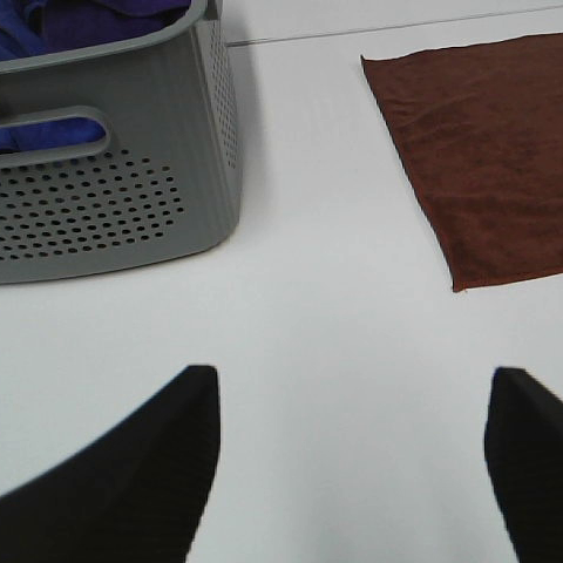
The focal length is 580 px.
<question>how much further does the gripper need to advance to be level with the basket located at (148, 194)
Answer in centimetres.</question>
<answer>30.4</answer>
<question>How far do I shift left or right to line up with the basket, in centimetres? Count left as positive.</question>
<answer>+14.3</answer>
